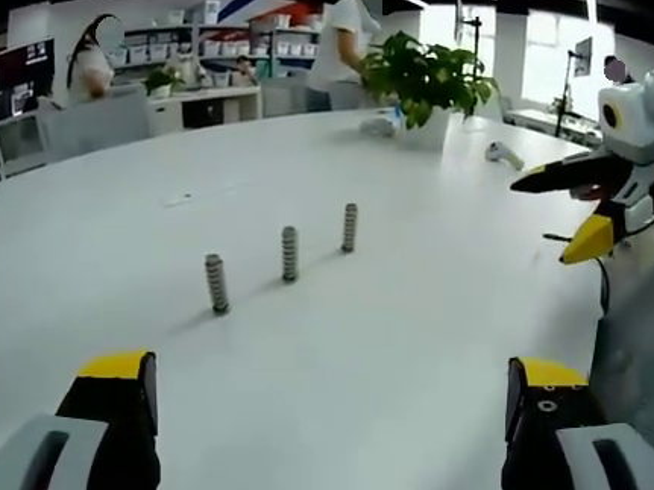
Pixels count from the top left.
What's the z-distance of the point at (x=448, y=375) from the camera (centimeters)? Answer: 22.3 centimetres
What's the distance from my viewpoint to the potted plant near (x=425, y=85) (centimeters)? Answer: 72.8 centimetres
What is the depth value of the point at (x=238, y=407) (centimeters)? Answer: 19.8 centimetres
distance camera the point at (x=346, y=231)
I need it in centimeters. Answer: 36.8 centimetres
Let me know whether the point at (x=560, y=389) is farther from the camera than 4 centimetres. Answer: yes
